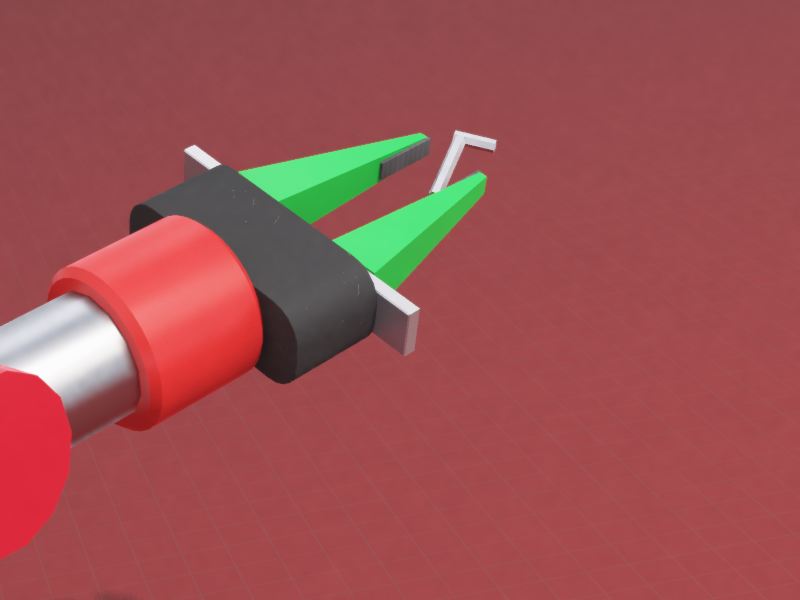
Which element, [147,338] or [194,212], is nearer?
[147,338]

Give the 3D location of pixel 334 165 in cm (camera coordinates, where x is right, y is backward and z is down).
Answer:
(-2.6, -74.9, -5.3)

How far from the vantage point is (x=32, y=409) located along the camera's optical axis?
0.614 m

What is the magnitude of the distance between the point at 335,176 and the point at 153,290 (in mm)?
120

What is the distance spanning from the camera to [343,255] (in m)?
0.690

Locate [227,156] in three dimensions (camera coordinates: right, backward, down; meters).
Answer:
(-0.186, -2.039, -0.155)

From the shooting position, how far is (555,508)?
121.3 centimetres

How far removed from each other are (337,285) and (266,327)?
0.030 metres

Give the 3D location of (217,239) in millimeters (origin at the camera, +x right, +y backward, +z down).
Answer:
(-65, -671, -22)

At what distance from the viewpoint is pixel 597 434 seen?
1320 mm

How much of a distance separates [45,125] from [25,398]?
162.3 centimetres

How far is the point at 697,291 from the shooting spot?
1591mm

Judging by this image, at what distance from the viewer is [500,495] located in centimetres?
123.3

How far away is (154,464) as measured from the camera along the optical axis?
4.247 ft

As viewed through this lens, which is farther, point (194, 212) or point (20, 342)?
point (194, 212)

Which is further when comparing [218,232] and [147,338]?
[218,232]

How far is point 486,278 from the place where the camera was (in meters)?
1.638

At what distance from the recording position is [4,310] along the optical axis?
1.597 m

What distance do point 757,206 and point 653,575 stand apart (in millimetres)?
758

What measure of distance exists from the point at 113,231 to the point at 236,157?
0.271 m
